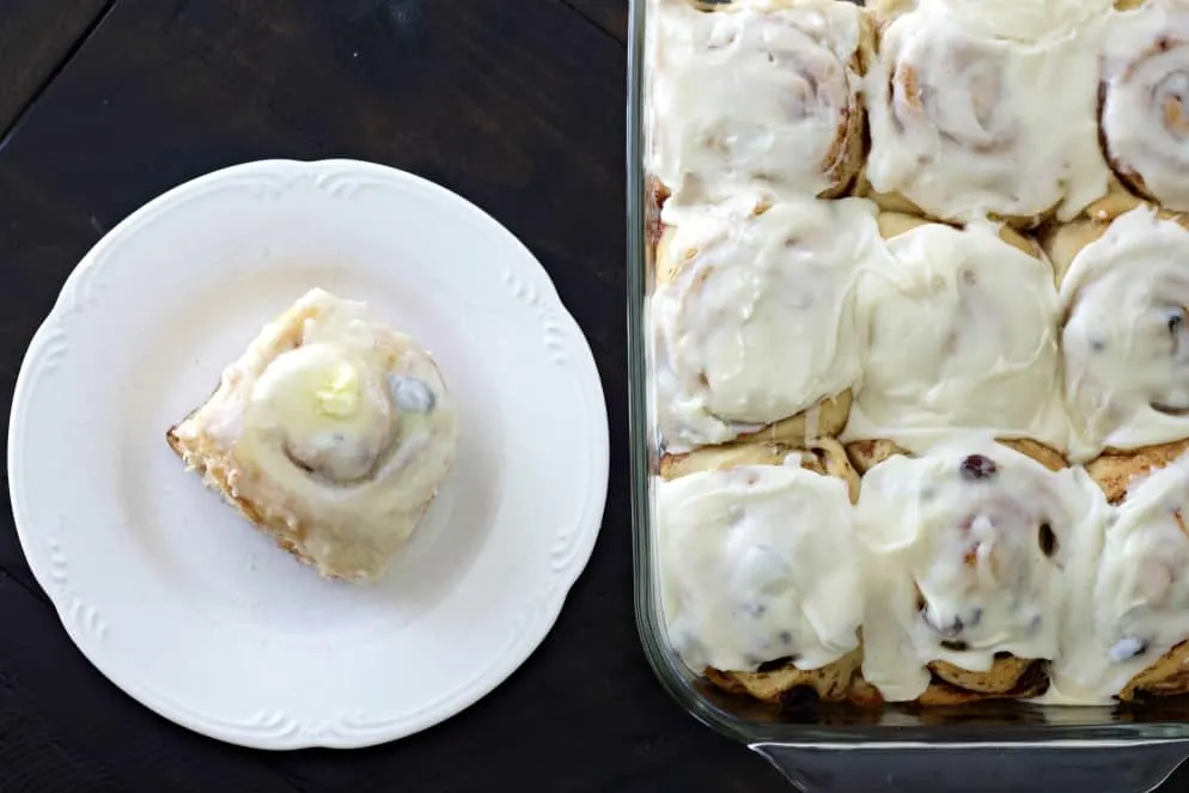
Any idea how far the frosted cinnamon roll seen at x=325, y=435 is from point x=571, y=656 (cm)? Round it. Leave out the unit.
13
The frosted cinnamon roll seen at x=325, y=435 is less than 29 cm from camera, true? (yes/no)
no
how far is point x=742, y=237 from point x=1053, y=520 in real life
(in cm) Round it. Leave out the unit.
14
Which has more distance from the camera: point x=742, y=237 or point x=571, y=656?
point x=571, y=656
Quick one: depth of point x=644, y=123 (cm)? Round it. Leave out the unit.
61
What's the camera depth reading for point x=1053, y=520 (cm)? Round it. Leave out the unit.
60
